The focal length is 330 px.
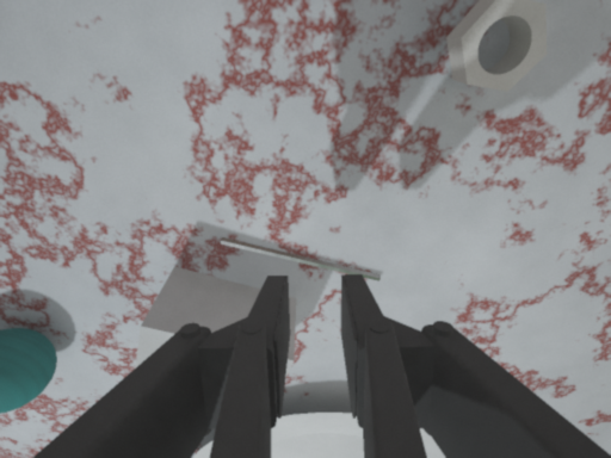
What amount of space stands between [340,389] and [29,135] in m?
0.217

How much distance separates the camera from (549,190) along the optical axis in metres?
0.150

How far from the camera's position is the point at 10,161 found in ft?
0.472

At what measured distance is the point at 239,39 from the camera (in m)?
0.120

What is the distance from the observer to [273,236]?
0.162 m

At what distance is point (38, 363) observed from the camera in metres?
0.176

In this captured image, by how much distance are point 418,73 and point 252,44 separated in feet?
0.204

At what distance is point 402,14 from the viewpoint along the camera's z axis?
0.382ft

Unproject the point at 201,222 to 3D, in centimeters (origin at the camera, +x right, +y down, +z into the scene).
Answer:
(-4.9, -0.3, 15.9)

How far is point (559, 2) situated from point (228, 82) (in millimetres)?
119

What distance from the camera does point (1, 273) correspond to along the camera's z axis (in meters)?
0.175

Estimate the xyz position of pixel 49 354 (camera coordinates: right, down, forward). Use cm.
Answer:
(-14.0, 6.9, 18.4)

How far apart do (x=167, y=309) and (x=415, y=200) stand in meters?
0.121

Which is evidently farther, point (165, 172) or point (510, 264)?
point (510, 264)

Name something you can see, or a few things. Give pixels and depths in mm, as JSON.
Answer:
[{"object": "ball", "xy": [24, 366], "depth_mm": 170}]

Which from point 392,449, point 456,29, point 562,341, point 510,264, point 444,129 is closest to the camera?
point 392,449

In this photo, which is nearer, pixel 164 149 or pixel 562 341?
pixel 164 149

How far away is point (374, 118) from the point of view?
0.134 m
